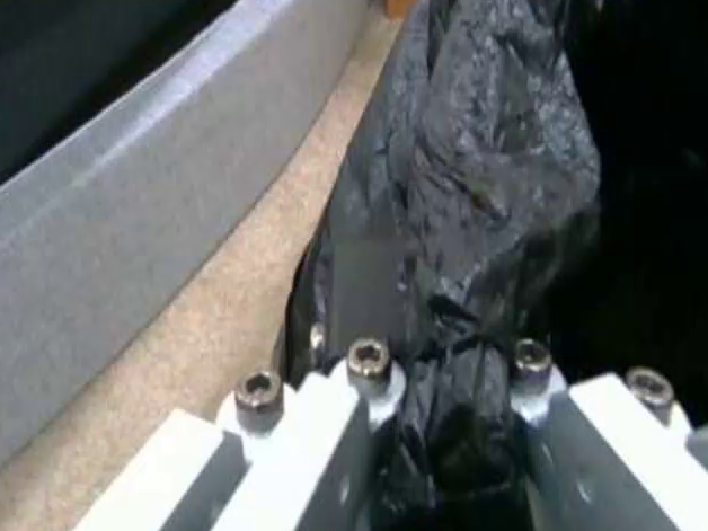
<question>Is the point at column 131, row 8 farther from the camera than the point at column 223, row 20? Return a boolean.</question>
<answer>False</answer>
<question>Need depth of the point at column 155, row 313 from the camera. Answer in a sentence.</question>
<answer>Relative to the camera, the point at column 155, row 313 sits at a depth of 0.61 m.</answer>
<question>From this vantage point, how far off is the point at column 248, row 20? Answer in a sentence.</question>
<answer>Looking through the camera, the point at column 248, row 20 is about 0.62 m away.</answer>
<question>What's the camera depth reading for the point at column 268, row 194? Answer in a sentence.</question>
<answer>From where the picture was taken, the point at column 268, row 194 is about 0.72 m away.</answer>
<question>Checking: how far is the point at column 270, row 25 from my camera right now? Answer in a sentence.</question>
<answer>The camera is separated from the point at column 270, row 25 by 0.64 m.</answer>
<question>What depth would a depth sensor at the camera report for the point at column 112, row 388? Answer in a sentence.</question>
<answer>The depth of the point at column 112, row 388 is 0.57 m.</answer>
